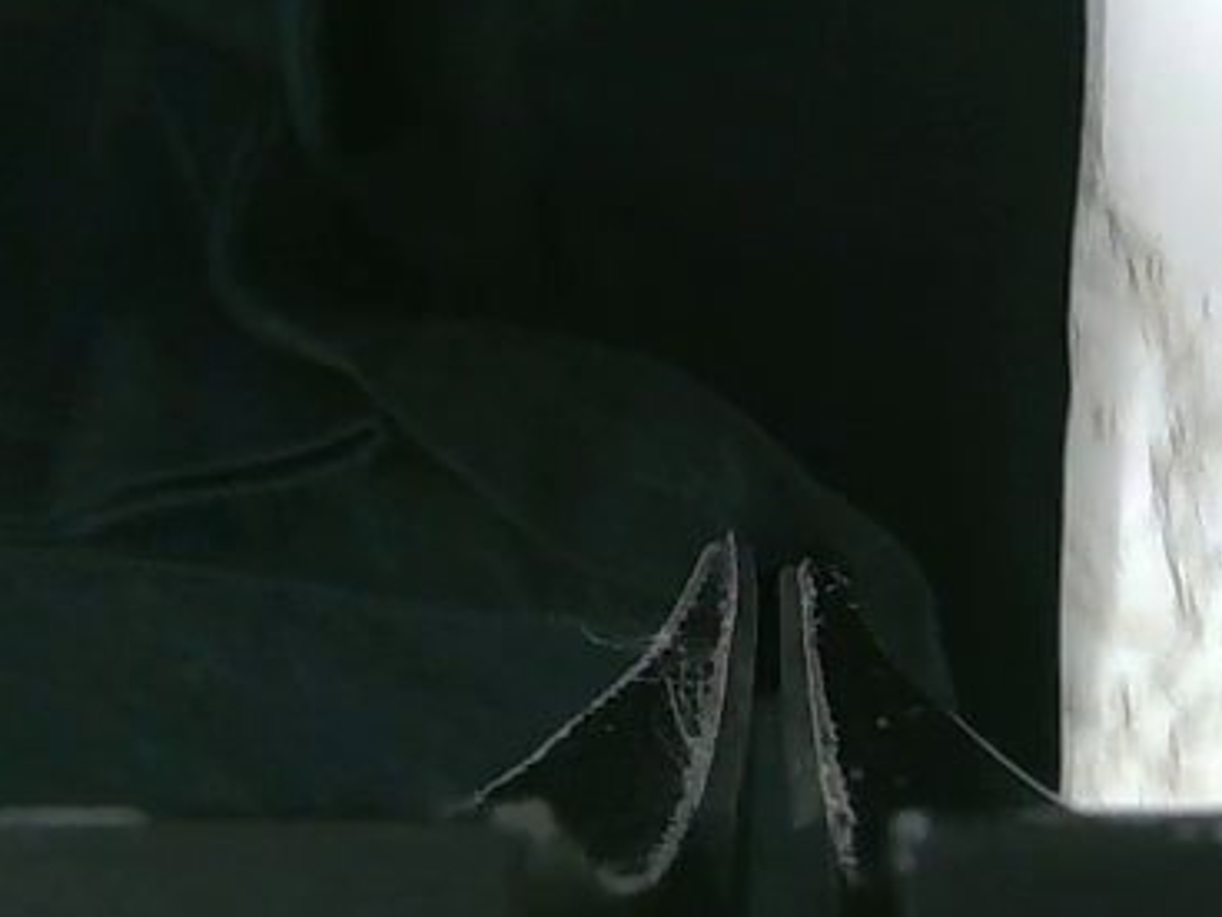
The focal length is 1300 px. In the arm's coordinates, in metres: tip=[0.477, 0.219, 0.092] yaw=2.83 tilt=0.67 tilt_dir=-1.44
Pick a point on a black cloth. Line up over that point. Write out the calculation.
Black cloth: pixel (443, 74)
Where the gripper would land: (914, 409)
Offset right in the picture ≈ -0.082 m
Offset up in the picture ≈ 0.053 m
Picture right, in the arm's axes = (cos(yaw), sin(yaw)) = (cos(2.83), sin(2.83)) = (-0.952, 0.307)
Picture up, in the arm's axes = (-sin(yaw), cos(yaw)) = (-0.307, -0.952)
Move = offset right × picture right + offset up × picture up = -0.082 × (-0.952, 0.307) + 0.053 × (-0.307, -0.952) = (0.062, -0.076) m
New position = tip + move = (0.477, 0.219) + (0.062, -0.076) = (0.539, 0.143) m
Length of the move = √(0.062² + (-0.076)²) = 0.098 m
Lined up before the move (within 0.02 m)? 0.098 ≥ 0.02, so no
